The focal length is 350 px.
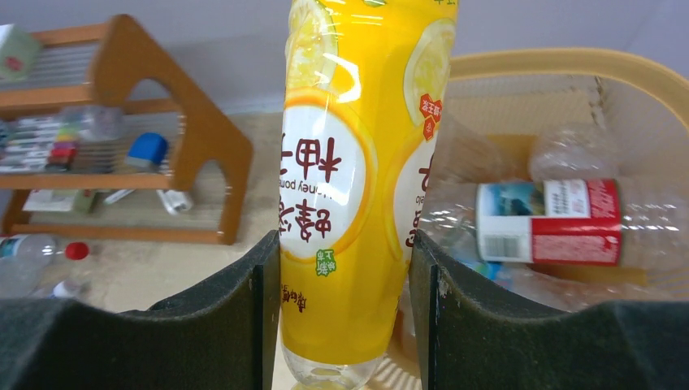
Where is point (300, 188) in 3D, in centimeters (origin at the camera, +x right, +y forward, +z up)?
(-1.8, 12.2, 0.4)

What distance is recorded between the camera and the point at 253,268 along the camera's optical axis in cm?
9.9

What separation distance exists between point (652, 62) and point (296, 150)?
0.830 feet

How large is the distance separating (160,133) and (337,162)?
1.549ft

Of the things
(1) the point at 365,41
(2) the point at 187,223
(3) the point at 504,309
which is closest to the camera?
(3) the point at 504,309

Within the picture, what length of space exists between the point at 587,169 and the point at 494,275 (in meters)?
0.11

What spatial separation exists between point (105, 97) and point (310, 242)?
1.135 ft

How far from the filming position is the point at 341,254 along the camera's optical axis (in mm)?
122

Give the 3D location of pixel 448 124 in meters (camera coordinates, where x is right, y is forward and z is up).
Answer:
(0.086, 0.311, 0.067)

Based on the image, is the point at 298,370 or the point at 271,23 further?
the point at 271,23

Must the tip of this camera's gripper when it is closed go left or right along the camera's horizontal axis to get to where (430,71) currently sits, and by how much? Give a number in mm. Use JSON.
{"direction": "right", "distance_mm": 29}

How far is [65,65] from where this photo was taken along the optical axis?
15.09 inches

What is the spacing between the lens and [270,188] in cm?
61.1

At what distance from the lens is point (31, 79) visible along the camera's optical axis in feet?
1.27

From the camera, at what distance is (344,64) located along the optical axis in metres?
0.11

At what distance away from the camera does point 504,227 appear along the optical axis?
0.25 m

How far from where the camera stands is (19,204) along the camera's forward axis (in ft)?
2.25

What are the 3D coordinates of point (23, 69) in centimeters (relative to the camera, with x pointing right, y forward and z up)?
(-36.3, 38.4, 14.5)

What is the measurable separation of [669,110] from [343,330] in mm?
261

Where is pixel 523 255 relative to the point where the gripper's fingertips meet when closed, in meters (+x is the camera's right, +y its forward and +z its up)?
(0.125, 0.101, -0.024)

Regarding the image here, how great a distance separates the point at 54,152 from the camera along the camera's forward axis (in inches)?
20.18

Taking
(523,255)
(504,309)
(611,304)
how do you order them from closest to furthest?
1. (611,304)
2. (504,309)
3. (523,255)

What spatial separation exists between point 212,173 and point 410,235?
586mm

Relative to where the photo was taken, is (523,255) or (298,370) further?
(523,255)

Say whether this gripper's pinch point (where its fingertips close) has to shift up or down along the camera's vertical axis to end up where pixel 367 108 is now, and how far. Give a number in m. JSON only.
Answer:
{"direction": "up", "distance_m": 0.046}

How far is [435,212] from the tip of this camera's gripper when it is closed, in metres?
0.16

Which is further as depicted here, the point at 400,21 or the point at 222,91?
the point at 222,91
